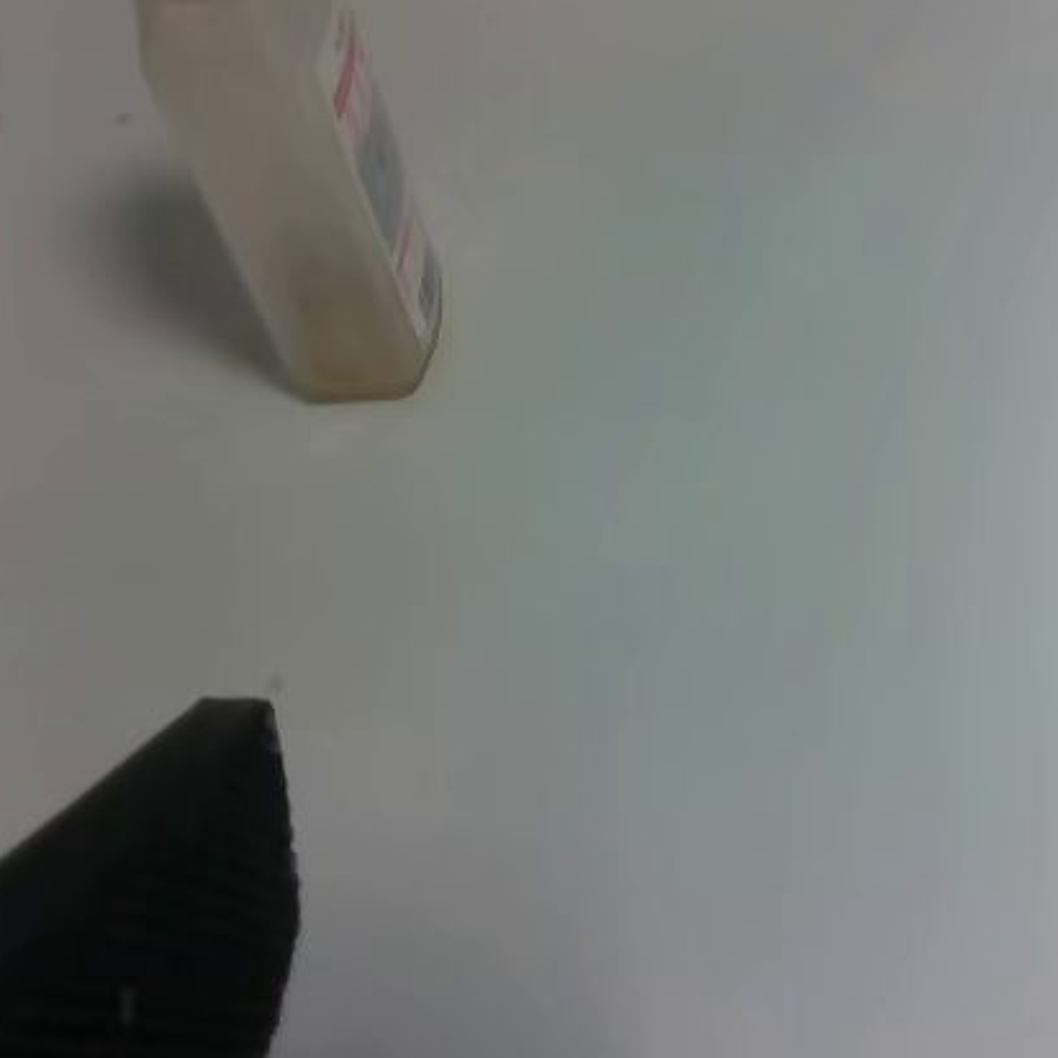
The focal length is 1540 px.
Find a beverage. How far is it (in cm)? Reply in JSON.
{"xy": [360, 355], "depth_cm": 39.9}
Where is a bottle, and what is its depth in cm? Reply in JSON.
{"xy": [283, 160], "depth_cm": 34.5}
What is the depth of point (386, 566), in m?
0.381
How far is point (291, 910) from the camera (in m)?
0.120
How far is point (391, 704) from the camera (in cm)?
35.8
